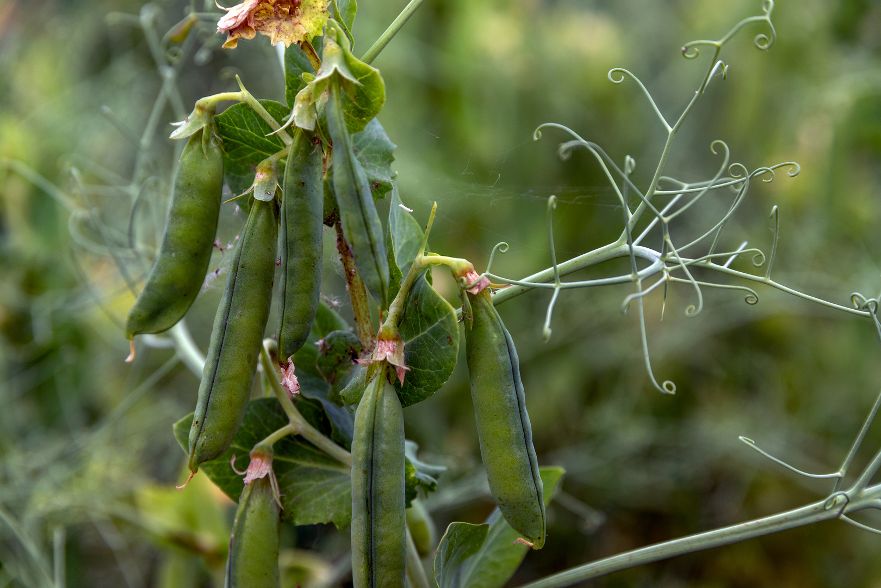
How much does the green pea pod at 237,337 measure along its longest side? Use inches.
2.7

Can I get the width of the green leaf at 291,465? Use inches.
1.4

Could you tell me the width of the dried sepal at 388,351? Use inches.
0.5

